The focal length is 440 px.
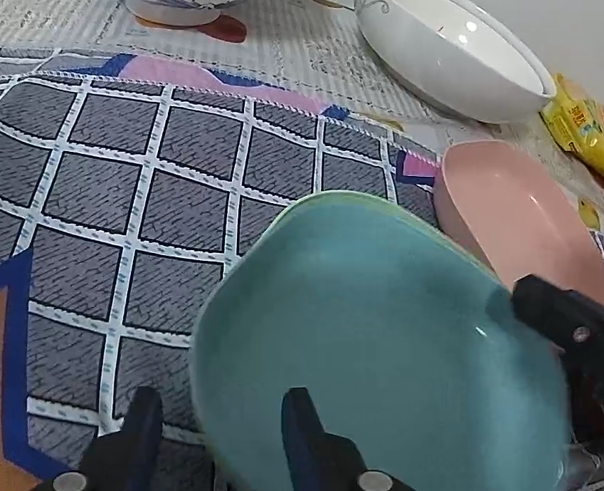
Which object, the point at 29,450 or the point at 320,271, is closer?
the point at 29,450

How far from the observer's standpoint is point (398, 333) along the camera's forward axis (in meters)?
0.174

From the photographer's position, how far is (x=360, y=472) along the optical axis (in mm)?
78

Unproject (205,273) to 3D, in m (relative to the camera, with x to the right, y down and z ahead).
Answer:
(-0.040, 0.011, 0.176)

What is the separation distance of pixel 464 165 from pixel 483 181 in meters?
0.025

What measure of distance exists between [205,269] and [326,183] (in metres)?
0.087

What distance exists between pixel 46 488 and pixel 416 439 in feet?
0.438

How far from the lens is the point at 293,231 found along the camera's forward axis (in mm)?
168

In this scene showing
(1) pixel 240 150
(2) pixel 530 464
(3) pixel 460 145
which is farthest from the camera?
(3) pixel 460 145

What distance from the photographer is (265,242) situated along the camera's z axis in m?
0.157

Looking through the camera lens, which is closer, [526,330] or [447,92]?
[526,330]

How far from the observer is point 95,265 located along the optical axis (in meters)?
0.157

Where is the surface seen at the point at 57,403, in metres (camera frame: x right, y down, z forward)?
(-0.078, 0.050, 0.118)

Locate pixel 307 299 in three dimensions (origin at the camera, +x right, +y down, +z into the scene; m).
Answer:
(0.002, 0.020, 0.166)

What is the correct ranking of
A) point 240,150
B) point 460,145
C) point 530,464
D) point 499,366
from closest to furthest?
point 530,464 < point 499,366 < point 240,150 < point 460,145

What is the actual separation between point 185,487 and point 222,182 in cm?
13.5

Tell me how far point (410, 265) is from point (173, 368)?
106 mm

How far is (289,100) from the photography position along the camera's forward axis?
244 mm

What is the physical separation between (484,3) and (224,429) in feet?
1.650

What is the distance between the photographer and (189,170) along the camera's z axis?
0.642ft

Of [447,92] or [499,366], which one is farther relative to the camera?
[447,92]

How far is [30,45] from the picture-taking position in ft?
0.720

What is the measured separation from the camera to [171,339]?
156 mm
